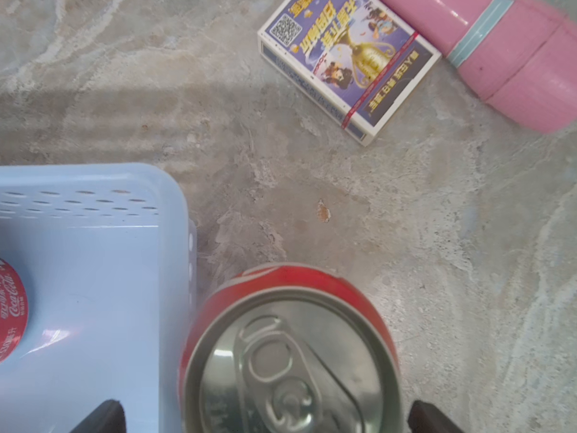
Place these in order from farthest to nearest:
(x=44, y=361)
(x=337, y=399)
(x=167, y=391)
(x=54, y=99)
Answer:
(x=54, y=99) → (x=44, y=361) → (x=167, y=391) → (x=337, y=399)

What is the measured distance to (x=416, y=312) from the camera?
0.636ft

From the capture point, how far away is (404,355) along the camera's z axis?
0.191m

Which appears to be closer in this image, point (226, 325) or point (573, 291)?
point (226, 325)

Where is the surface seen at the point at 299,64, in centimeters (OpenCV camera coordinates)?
(0.5, -8.0, 18.7)

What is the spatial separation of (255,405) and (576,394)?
0.214m

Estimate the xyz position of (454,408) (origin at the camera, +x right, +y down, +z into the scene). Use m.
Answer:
(0.095, 0.104, 0.189)

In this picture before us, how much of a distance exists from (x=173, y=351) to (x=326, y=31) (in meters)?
0.175

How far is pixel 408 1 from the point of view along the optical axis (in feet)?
0.623

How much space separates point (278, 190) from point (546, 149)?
16.5cm

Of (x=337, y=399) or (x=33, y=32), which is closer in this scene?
(x=337, y=399)

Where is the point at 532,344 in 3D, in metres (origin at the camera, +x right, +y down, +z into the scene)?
(0.141, 0.070, 0.195)

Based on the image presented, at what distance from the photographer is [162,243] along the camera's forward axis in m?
0.110

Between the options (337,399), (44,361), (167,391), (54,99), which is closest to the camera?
(337,399)

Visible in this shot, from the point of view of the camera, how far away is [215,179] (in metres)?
0.197

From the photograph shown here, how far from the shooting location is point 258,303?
82 millimetres

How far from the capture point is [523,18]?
0.173 m

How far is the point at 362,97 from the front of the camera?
187 mm

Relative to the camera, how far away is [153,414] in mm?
178

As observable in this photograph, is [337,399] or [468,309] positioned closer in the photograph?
[337,399]

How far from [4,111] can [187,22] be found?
5.10 inches

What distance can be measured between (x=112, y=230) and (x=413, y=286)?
184mm

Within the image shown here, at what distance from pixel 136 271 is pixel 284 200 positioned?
0.098m
